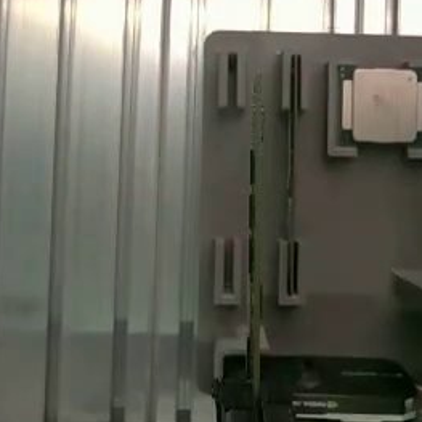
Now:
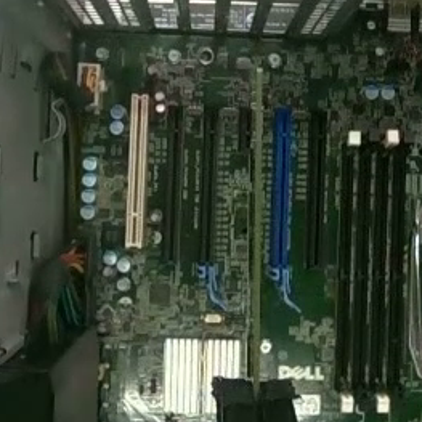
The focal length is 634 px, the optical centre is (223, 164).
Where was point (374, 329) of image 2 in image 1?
out of view
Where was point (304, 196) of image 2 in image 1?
out of view
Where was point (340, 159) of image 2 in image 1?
out of view
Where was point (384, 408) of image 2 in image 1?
out of view
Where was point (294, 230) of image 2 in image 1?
out of view
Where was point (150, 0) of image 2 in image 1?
out of view
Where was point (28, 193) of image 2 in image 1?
out of view
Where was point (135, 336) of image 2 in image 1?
out of view
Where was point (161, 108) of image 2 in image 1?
out of view
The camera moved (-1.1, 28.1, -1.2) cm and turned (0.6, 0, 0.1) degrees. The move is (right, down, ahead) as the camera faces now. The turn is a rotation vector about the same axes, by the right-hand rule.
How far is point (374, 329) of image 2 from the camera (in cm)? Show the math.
In image 1: out of view, so can't triangulate
Depth ~ 36.1 cm
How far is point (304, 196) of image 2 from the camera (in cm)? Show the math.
In image 1: out of view, so can't triangulate
Depth ~ 36.5 cm
